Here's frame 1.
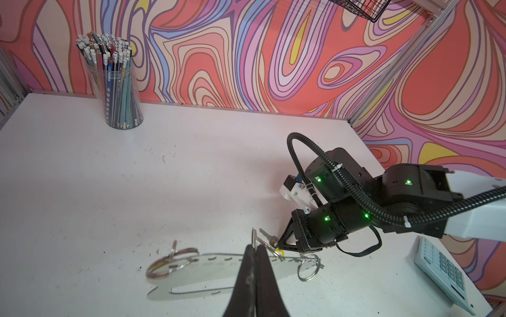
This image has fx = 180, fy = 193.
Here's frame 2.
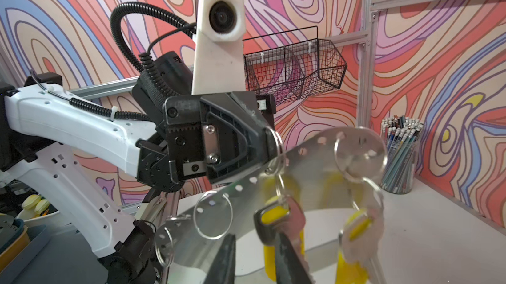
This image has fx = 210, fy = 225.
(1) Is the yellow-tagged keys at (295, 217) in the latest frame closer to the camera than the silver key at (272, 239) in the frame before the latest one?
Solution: yes
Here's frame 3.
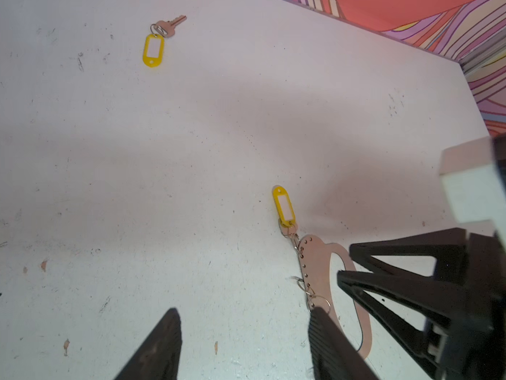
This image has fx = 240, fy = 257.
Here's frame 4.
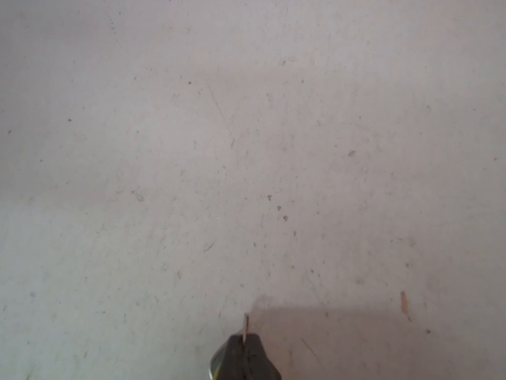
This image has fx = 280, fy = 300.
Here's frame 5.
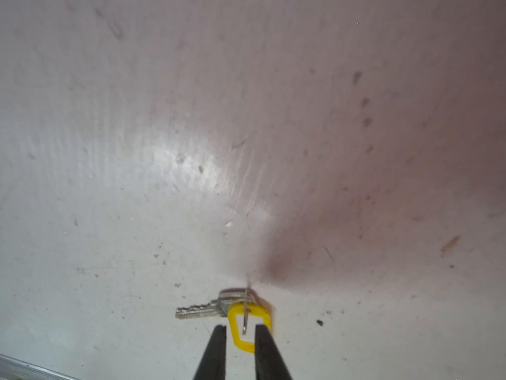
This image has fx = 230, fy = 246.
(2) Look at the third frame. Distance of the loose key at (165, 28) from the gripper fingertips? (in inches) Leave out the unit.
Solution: 13.8
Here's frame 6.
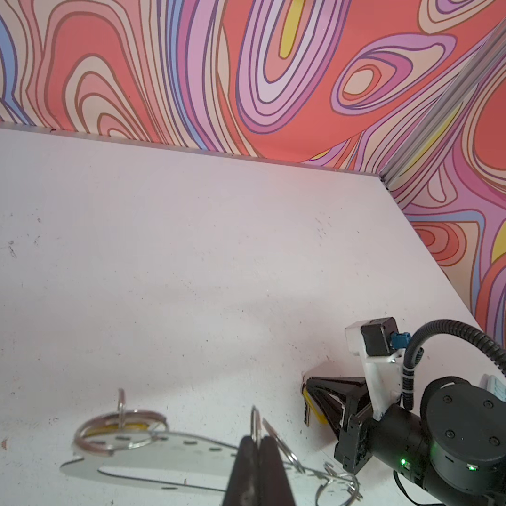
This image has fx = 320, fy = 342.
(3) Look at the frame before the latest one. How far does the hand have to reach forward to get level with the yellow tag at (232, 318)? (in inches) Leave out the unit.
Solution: 0.9
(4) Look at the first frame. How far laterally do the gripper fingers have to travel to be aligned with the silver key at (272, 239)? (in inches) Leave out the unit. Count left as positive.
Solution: -1.7
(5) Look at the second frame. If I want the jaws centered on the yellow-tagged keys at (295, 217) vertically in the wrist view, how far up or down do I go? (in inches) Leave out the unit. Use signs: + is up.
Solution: +0.4
